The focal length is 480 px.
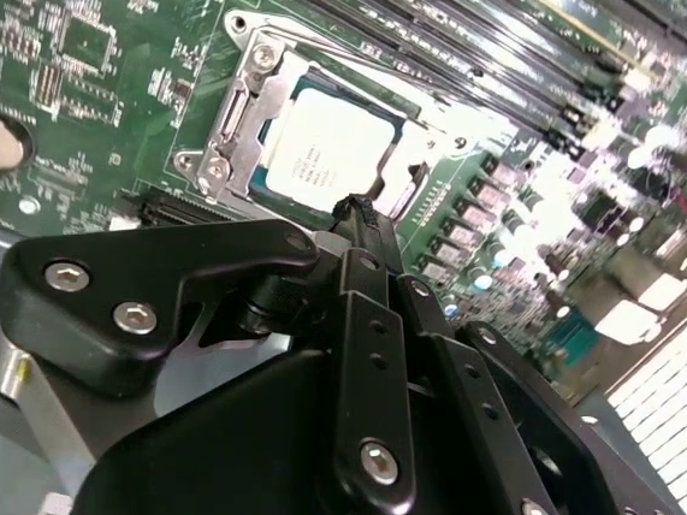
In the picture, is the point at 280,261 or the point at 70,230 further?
the point at 70,230

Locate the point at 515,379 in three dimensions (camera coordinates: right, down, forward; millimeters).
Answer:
(39, 28, 110)

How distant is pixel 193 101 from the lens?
178 millimetres

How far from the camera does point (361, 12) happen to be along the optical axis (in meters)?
0.164

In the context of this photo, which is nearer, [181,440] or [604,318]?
[181,440]

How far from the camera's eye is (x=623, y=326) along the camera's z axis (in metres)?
0.212

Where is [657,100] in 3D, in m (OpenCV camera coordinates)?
(0.123, -0.062, 0.189)

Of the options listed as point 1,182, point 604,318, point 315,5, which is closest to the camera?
point 315,5

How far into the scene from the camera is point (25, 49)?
16.4 cm

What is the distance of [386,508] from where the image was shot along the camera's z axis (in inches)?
2.39

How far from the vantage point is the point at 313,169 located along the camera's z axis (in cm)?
18.6

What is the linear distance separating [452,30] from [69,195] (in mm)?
164

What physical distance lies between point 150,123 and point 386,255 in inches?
4.29

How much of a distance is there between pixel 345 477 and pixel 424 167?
0.493ft

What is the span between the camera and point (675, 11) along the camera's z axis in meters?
0.168

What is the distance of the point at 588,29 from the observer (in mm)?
172

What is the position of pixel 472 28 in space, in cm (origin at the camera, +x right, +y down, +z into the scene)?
(4.5, -8.1, 16.9)

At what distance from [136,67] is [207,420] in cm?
14.9

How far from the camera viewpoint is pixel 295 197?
0.630 ft

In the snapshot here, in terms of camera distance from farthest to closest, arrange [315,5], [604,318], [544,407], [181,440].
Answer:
1. [604,318]
2. [315,5]
3. [544,407]
4. [181,440]

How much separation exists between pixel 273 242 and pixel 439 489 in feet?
0.203

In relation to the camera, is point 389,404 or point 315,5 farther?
point 315,5
